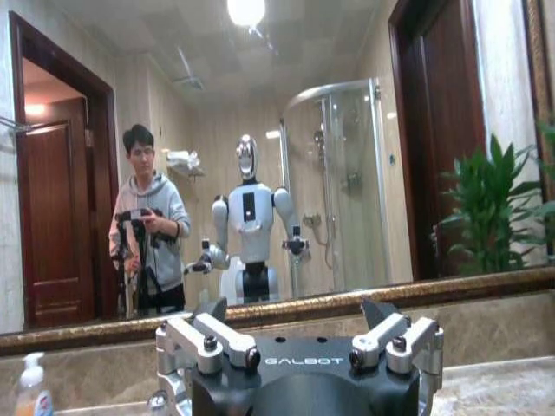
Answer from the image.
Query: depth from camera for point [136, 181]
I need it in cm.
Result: It's roughly 140.5 centimeters from the lens.
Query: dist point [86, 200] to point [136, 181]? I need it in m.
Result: Estimated: 0.524 meters.
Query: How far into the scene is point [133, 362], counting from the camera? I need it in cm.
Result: Point [133, 362] sits about 57.4 centimeters away.
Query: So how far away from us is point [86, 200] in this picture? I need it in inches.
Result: That's 65.9 inches.
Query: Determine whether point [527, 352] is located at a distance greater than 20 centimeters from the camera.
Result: yes
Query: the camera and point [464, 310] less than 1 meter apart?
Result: yes
